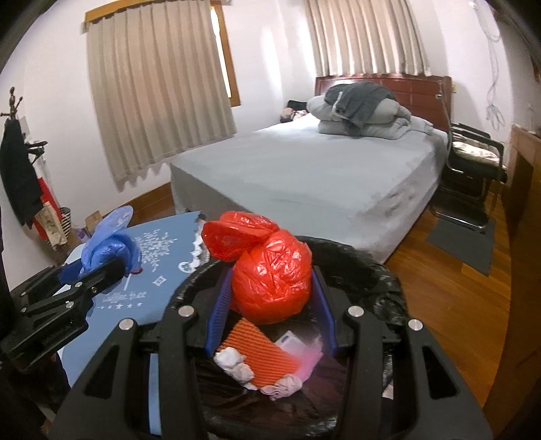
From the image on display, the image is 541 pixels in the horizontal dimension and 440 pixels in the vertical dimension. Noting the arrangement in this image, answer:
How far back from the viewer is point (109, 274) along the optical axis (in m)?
0.120

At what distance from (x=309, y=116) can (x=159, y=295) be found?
2435 millimetres

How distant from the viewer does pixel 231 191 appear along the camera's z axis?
0.822 metres

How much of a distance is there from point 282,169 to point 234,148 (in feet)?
2.391

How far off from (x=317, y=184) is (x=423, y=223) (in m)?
0.906

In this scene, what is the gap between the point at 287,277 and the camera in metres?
0.104

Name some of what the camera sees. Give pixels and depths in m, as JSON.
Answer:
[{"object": "small white packet", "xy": [291, 342], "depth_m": 0.336}, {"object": "blue bag", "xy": [108, 247], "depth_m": 0.127}, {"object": "crumpled red plastic bag", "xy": [271, 274], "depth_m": 0.105}]

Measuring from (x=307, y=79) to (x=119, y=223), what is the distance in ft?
10.147

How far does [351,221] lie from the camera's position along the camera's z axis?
20.47 inches

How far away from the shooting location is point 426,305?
64.2 cm

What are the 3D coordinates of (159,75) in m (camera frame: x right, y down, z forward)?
(-1.182, -1.543, 1.537)

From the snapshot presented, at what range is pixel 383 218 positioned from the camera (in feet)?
2.104

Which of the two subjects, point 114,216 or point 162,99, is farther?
point 162,99

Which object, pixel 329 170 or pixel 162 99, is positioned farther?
pixel 162 99

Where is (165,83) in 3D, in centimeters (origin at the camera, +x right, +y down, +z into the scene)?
(-112.4, -146.5, 162.1)

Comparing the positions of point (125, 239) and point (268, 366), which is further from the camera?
point (268, 366)

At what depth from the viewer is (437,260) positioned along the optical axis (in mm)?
810

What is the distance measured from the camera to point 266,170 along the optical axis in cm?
88.8
